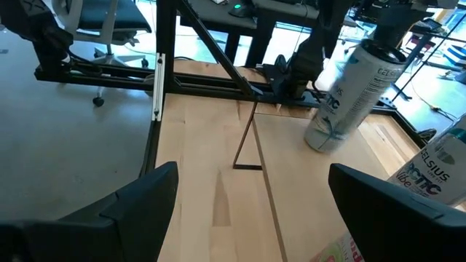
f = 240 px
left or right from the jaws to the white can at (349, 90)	right
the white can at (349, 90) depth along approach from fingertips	19.8 centimetres
